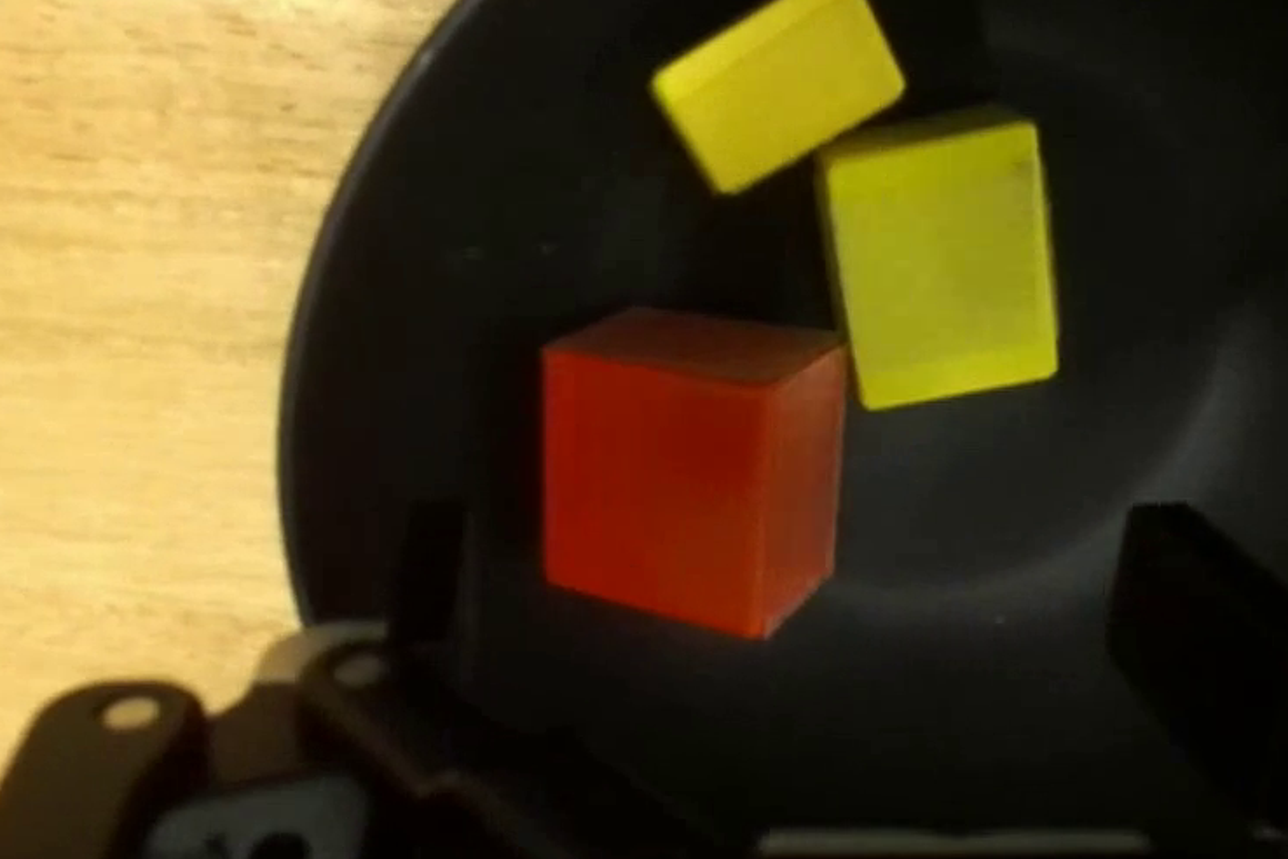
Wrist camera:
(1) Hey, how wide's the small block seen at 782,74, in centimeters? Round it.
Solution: 3 centimetres
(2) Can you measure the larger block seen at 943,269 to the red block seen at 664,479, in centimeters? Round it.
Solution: 5 centimetres
